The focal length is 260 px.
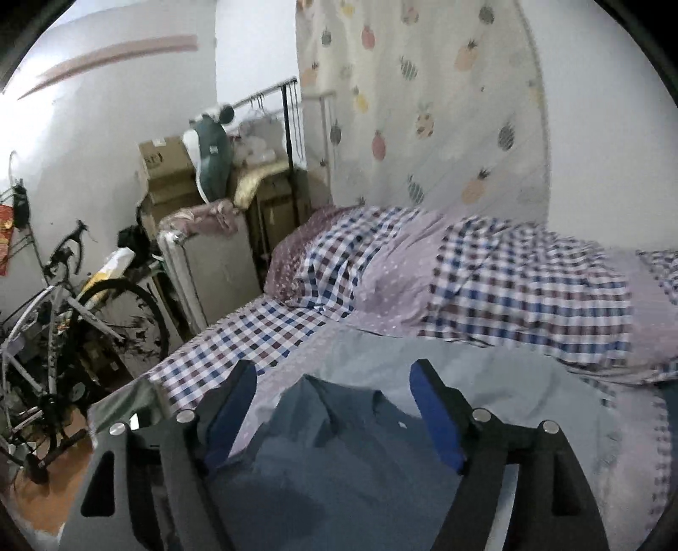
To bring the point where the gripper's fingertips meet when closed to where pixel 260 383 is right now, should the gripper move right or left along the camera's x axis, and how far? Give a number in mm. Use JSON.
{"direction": "left", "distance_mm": 185}

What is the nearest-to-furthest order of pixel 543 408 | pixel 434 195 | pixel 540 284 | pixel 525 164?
pixel 543 408 < pixel 540 284 < pixel 525 164 < pixel 434 195

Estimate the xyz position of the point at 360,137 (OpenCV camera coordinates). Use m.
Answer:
(0.129, -0.759, 1.105)

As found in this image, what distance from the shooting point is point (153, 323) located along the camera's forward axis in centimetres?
127.8

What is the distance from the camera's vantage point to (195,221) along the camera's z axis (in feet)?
3.31

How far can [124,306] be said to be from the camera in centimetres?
111.0

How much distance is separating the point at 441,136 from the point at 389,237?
537mm

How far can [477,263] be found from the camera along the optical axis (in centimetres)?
64.5

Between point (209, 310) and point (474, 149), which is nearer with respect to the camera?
point (474, 149)

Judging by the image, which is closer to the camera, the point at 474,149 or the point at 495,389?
the point at 495,389

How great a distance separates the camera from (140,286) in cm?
118.2

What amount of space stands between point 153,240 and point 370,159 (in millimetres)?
1337

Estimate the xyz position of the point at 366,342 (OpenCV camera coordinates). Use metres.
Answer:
(0.087, 0.134, 0.697)

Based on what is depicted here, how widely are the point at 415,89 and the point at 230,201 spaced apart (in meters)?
1.07

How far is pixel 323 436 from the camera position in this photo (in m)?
0.43

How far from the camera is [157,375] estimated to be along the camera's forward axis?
605mm

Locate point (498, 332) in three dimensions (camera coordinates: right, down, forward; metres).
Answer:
(0.449, 0.107, 0.603)

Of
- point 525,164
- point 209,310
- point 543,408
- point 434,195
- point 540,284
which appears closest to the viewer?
point 543,408

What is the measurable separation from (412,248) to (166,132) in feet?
6.13

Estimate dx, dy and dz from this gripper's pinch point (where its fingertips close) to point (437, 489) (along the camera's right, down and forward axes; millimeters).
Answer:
(179, 304, 201)

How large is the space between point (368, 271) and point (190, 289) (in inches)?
33.35

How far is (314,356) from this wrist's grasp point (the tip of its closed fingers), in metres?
0.57

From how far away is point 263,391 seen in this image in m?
0.58

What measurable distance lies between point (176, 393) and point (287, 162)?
1.20 m

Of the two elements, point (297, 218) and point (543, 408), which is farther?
point (297, 218)

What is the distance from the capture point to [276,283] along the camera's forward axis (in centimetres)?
93.7

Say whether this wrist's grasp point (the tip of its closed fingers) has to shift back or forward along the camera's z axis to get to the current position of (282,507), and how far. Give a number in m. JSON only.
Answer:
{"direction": "forward", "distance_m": 0.200}
